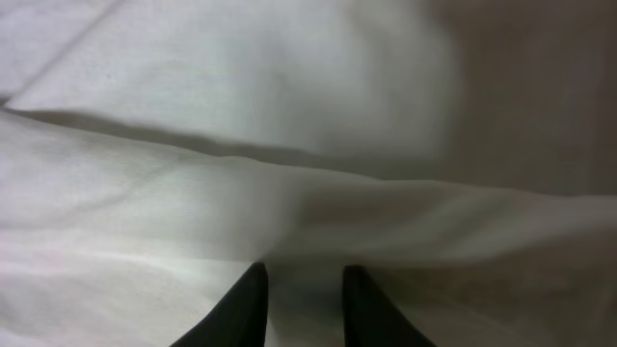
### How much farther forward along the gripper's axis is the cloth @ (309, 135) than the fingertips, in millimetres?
24

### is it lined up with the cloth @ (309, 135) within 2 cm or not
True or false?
False

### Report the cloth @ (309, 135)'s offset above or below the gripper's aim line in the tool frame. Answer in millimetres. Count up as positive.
40

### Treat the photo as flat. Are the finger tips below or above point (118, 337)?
Above

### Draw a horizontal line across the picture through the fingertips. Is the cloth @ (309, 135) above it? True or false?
True

